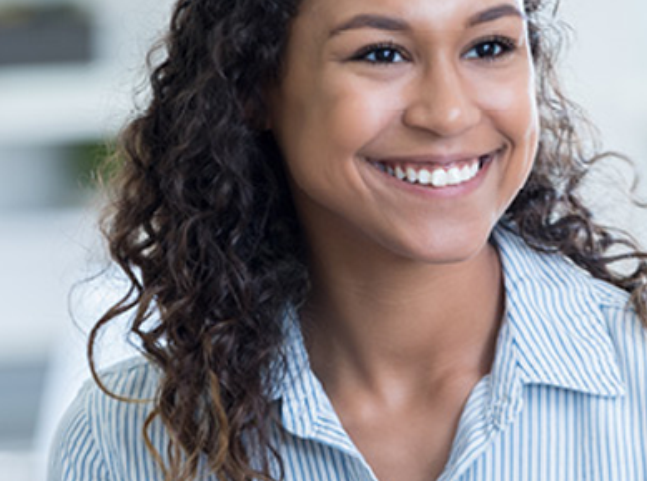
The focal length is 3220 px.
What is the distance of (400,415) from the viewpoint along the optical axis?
265cm

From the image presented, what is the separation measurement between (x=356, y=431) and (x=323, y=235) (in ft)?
0.57

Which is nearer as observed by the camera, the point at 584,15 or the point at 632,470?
the point at 632,470

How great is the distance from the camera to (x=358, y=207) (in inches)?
99.4

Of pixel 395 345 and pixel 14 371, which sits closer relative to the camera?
pixel 395 345

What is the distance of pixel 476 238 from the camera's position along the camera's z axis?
99.5 inches

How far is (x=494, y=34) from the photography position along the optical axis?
8.24 feet

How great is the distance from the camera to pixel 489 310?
2.69 m

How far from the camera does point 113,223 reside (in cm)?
284

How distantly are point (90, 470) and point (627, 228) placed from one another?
669 millimetres

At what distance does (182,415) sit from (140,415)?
0.23 feet

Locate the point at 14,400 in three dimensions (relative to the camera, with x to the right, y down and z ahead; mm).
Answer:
(-709, 366, 7371)

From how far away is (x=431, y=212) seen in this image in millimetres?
2497

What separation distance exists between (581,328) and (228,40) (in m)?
0.37

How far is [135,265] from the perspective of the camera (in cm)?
282

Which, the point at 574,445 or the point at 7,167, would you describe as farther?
the point at 7,167

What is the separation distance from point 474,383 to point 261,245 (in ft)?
0.78

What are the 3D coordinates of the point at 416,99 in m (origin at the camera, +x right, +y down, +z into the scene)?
(0.07, -0.11, 2.50)

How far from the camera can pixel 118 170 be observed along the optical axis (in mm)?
2879

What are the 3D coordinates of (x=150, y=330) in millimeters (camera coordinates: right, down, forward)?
(-147, 77, 2740)

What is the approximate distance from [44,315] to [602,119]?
4.37 feet
